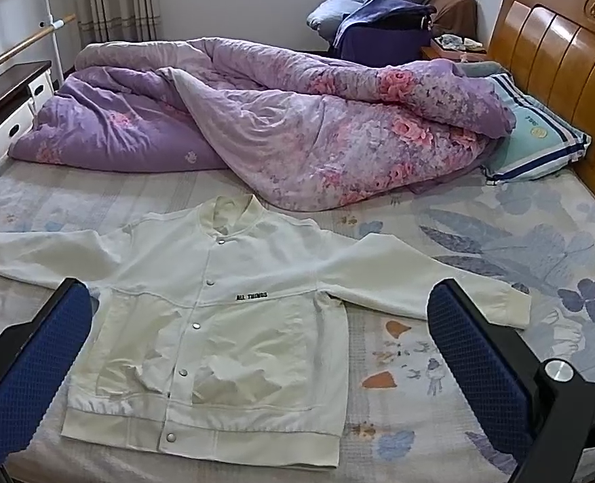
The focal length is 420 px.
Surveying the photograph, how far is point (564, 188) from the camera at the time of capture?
1.144m

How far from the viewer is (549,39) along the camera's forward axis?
4.237 feet

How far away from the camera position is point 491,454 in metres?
0.605

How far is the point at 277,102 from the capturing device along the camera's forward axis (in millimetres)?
1237

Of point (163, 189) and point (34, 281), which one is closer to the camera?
point (34, 281)

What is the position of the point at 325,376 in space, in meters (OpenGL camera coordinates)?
(0.053, -0.243, -0.721)

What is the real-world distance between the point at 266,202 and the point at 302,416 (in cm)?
61.8

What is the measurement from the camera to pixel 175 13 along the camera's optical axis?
299.6cm

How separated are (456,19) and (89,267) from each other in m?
2.417

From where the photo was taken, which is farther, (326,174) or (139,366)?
(326,174)

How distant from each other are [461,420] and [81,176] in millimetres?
1204

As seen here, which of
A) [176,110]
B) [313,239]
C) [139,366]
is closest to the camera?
[139,366]

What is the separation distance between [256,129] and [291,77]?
34.6cm

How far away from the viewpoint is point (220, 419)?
649mm

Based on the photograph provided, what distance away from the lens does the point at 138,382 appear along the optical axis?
694 mm

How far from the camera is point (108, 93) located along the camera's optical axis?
1.368 m

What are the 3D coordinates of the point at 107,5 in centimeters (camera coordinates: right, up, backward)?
(-157.2, 191.5, -280.8)

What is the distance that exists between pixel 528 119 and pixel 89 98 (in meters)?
1.602

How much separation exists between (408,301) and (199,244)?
0.495m

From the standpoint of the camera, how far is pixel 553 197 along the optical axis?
1.119 metres

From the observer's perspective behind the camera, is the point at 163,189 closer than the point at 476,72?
Yes

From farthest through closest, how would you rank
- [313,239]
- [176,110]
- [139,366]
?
[176,110]
[313,239]
[139,366]

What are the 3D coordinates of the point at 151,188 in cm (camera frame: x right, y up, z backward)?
(-41.7, 14.4, -114.5)
